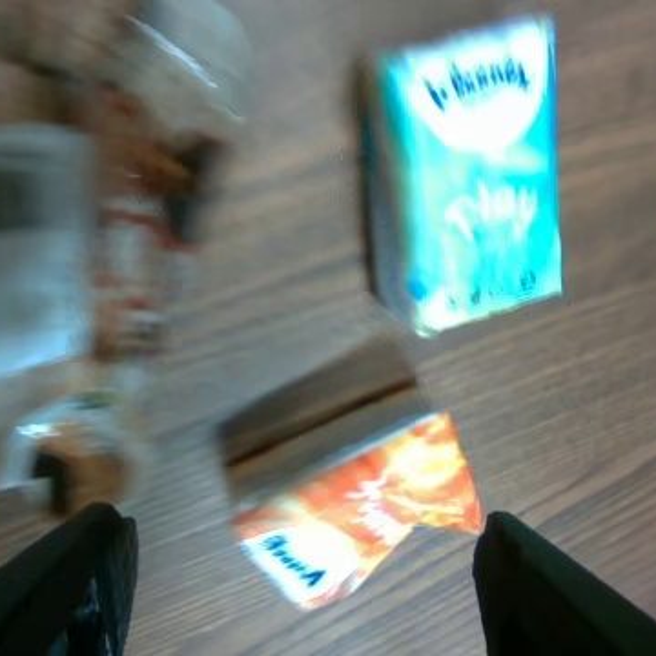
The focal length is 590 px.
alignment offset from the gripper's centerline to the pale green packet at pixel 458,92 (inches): right by 1.5 / up by 2.4
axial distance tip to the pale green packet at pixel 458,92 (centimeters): 7.9
